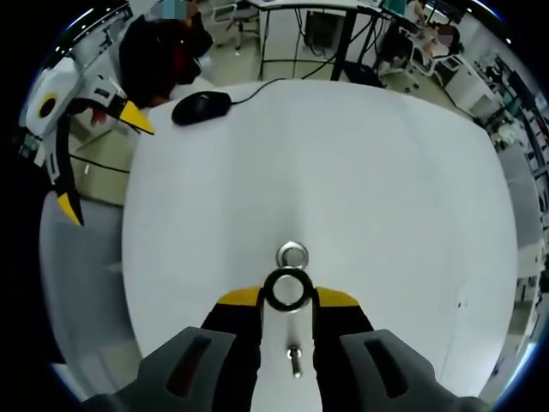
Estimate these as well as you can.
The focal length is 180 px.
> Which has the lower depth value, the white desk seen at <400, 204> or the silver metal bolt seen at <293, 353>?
I'd say the silver metal bolt.
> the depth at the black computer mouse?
Close to 24.1 centimeters.
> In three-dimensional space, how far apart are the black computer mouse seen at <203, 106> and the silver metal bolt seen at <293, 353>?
37.1 centimeters or so.
